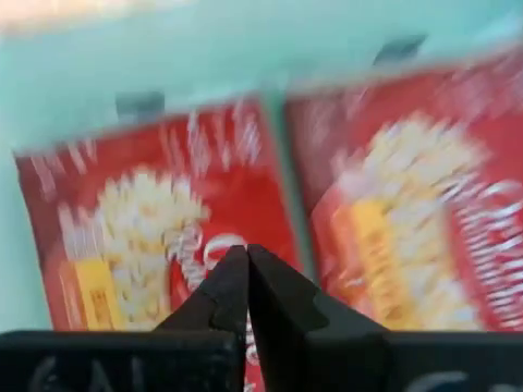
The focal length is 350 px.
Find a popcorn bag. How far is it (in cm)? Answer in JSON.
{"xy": [154, 195], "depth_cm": 14.7}
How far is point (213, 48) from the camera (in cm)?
16.8
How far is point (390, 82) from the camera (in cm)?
15.5
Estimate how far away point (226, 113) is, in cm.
15.3
